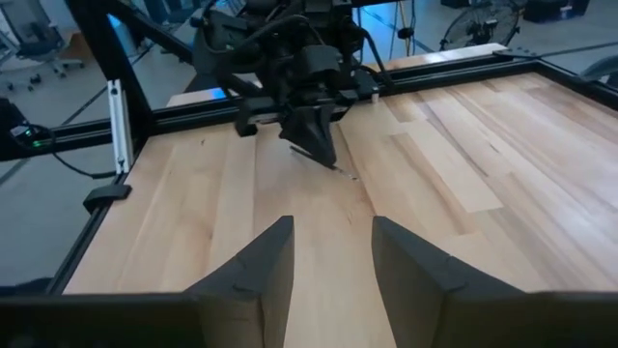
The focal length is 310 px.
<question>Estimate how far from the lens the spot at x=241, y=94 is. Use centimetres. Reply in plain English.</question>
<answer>Maybe 54 centimetres.</answer>
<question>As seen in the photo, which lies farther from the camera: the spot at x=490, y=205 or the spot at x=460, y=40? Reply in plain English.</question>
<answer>The spot at x=460, y=40 is more distant.</answer>
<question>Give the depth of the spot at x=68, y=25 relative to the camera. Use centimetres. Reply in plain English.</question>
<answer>It's roughly 382 centimetres from the lens.</answer>
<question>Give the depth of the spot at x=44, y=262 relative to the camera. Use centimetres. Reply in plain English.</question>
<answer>It's about 41 centimetres away.</answer>
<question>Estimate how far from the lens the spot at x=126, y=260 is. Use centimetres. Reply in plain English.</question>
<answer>Around 34 centimetres.</answer>
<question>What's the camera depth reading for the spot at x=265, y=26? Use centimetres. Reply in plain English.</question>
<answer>38 centimetres.</answer>
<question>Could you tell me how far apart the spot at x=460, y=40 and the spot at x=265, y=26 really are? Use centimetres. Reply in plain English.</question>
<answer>roughly 257 centimetres</answer>
